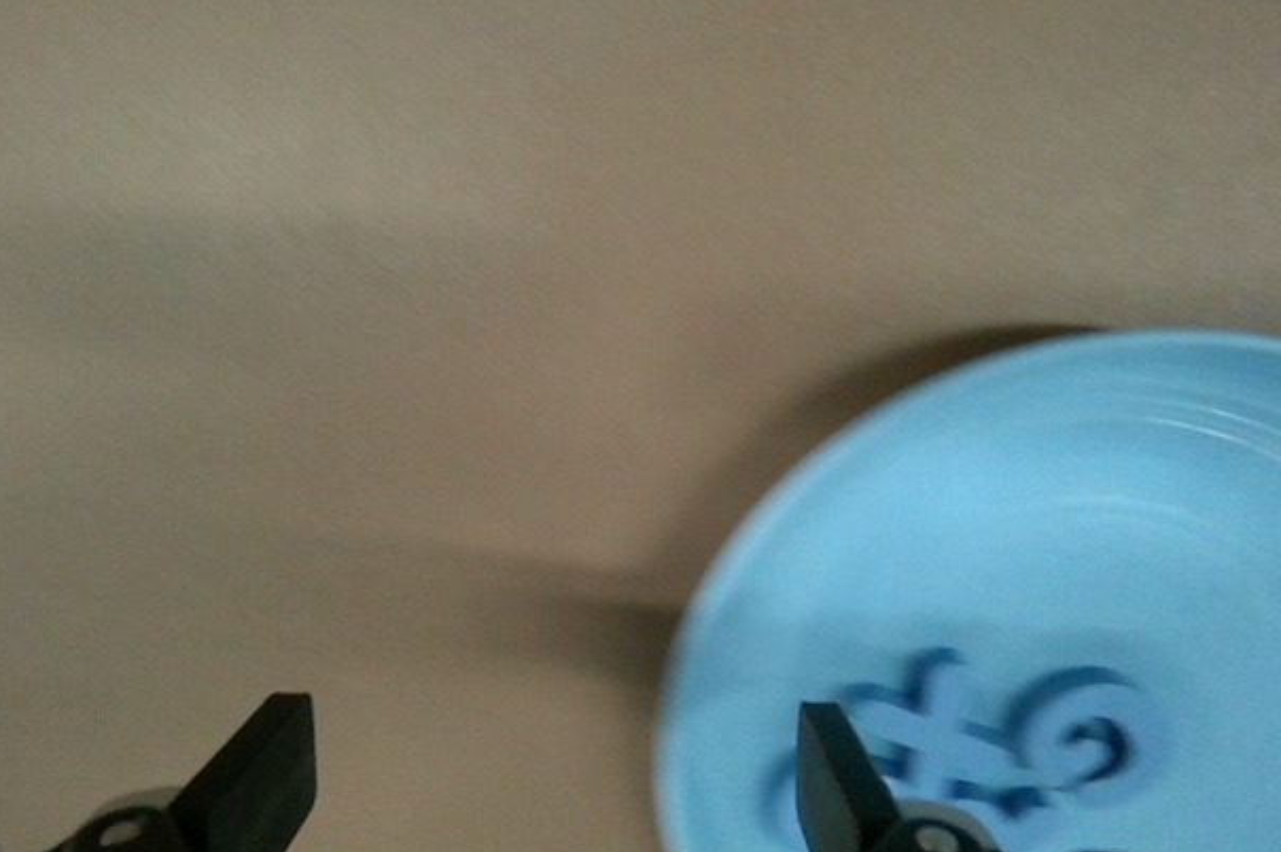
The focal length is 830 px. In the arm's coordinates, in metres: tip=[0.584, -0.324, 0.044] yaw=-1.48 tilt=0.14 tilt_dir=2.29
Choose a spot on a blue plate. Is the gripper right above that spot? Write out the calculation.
Blue plate: pixel (1023, 566)
Going straight down, the gripper lands at: (591, 633)
Gap right in the image ≈ 0.103 m
Gap up in the image ≈ 0.023 m
Image right, in the arm's axes = (cos(yaw), sin(yaw)) = (cos(-1.48), sin(-1.48)) = (0.091, -0.996)
Image up, in the arm's axes = (-sin(yaw), cos(yaw)) = (0.996, 0.091)
Move = gap right * image right + gap up * image up = 0.103 * (0.091, -0.996) + 0.023 * (0.996, 0.091) = (0.032, -0.100) m
Target = tip + move = (0.584, -0.324) + (0.032, -0.100) = (0.616, -0.424) m
Length of the move = sqrt(0.032^2 + (-0.100)^2) = 0.105 m
Lined up (within 0.02 m)? 0.105 >= 0.02, so no
